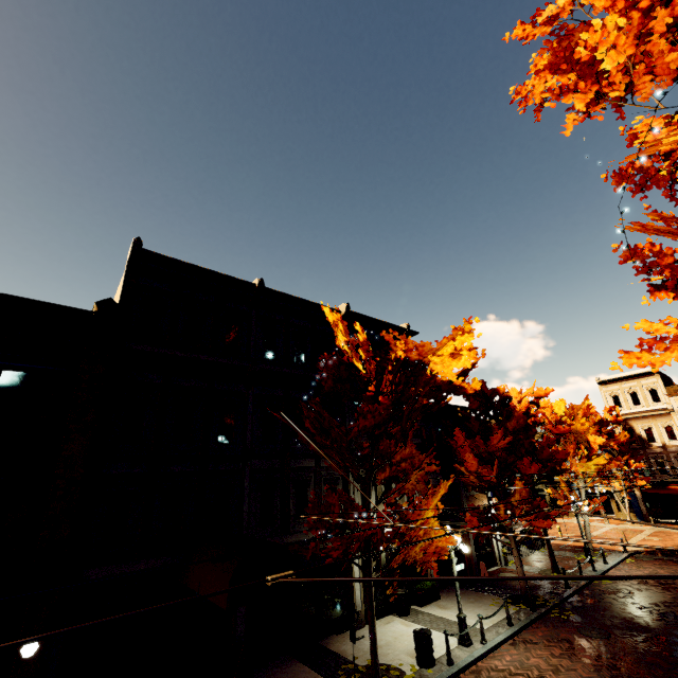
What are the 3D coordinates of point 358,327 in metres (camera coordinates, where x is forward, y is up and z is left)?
(11.05, 0.36, -0.64)

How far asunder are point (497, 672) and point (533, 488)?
12.4 m

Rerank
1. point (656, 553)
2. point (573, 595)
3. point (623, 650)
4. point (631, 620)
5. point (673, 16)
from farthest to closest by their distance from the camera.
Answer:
1. point (656, 553)
2. point (573, 595)
3. point (631, 620)
4. point (623, 650)
5. point (673, 16)

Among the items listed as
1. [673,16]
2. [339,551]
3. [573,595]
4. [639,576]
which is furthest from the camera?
[573,595]

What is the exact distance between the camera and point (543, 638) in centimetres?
1237

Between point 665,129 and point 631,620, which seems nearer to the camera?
point 665,129

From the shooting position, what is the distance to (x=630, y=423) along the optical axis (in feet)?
118

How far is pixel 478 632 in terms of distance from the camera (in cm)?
1273

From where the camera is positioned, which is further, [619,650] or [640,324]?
[619,650]

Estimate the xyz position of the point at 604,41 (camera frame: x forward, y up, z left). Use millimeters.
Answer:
(5223, 4578, -4088)

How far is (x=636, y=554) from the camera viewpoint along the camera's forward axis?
2236cm

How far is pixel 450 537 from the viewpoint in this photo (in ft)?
35.9

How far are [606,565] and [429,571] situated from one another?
467 inches

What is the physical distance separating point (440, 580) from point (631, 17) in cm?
766

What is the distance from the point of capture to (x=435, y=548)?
10.8 m

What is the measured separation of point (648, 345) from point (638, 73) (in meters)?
4.99

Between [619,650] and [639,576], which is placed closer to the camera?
[639,576]

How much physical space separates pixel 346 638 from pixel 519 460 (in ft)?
38.6

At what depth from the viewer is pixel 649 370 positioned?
35094mm

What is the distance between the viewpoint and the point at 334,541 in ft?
30.6

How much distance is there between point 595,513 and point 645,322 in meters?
41.4

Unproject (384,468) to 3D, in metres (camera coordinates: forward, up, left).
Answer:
(12.83, -4.91, -1.70)

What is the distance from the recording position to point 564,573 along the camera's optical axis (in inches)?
664
